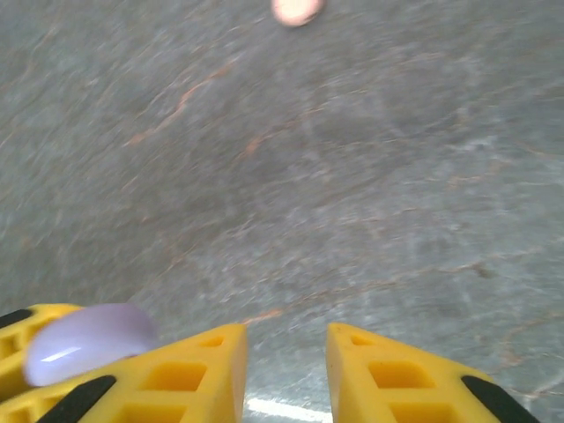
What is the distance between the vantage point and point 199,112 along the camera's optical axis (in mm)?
391

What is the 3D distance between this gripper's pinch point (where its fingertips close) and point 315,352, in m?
0.23

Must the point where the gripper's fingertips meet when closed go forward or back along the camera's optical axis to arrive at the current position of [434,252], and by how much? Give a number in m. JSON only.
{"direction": "forward", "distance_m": 0.185}

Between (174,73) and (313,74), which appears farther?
(174,73)

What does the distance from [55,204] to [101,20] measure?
0.869 feet

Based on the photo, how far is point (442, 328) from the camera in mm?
270

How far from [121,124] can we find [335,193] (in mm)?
299

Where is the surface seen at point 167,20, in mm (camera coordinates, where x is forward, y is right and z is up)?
(428, -147, 236)

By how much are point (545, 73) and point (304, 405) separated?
33.7 cm

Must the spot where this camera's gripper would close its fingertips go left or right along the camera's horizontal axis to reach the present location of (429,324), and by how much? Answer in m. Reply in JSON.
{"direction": "right", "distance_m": 0.115}

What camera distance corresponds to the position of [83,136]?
46.6 centimetres

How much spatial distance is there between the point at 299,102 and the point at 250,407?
299 millimetres

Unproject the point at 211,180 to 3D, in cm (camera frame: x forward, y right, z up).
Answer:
(37.3, -8.0, 3.1)

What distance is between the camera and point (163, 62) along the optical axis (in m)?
0.42

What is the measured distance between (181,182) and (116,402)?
351mm

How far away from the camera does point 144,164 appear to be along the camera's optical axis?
41.5 cm

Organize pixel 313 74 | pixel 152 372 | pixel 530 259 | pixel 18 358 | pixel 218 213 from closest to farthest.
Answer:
pixel 152 372 → pixel 18 358 → pixel 530 259 → pixel 313 74 → pixel 218 213

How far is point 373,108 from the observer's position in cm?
31.2

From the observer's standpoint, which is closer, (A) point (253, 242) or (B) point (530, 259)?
(B) point (530, 259)

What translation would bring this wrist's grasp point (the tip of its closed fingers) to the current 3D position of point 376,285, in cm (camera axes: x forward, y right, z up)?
(20.0, 7.7, -3.0)

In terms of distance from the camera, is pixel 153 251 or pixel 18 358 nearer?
pixel 18 358

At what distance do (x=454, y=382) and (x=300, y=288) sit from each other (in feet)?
0.86

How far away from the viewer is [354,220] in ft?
1.01

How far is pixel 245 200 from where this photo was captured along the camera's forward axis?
35.4 centimetres

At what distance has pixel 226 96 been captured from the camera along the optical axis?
379 mm

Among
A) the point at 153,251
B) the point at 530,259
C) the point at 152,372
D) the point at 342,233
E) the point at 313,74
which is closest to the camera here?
the point at 152,372

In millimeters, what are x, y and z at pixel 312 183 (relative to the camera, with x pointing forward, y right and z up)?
(327, 25, 24)
